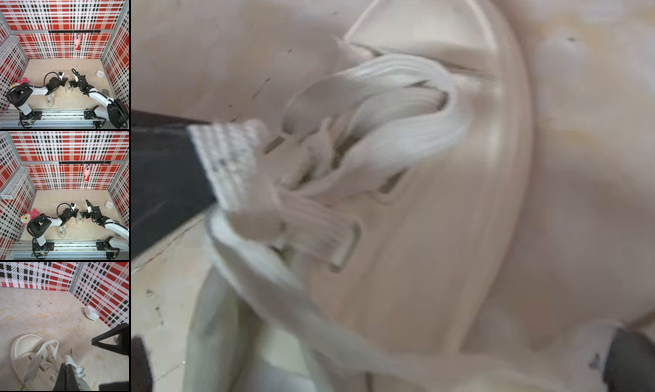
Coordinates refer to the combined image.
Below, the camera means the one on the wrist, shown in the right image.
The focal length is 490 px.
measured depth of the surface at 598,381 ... 0.204 m
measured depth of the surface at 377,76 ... 0.192 m
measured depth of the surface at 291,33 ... 0.286 m
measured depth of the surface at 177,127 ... 0.113 m
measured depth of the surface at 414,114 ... 0.187 m
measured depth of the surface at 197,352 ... 0.157 m
